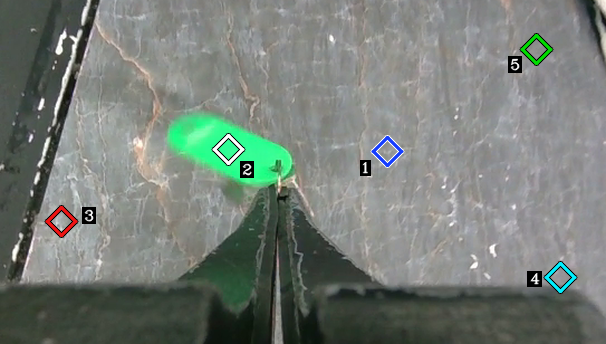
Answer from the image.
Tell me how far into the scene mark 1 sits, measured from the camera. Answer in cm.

37.6 cm

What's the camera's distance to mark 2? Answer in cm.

15.8 cm

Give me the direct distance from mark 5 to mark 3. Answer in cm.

43.5 cm

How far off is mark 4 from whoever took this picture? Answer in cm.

46.3 cm

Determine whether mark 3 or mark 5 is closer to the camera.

mark 3

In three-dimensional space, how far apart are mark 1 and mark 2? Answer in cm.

23.6 cm

